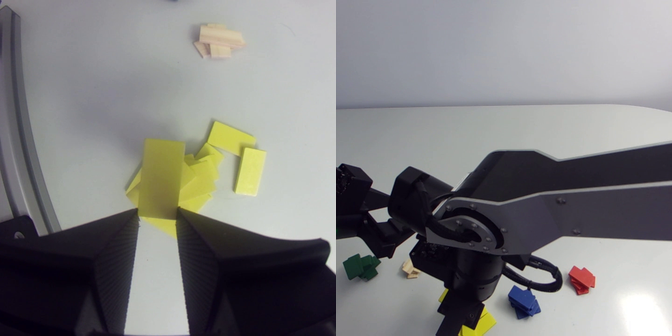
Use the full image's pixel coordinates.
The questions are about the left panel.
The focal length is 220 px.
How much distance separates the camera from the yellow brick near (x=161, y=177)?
roughly 12.8 centimeters

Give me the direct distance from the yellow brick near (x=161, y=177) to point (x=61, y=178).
roughly 12.4 centimeters

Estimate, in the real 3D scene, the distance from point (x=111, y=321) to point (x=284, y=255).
roughly 6.9 centimeters

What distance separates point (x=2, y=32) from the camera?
roughly 15.8 centimeters

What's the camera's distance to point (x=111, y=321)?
roughly 6.8 centimeters

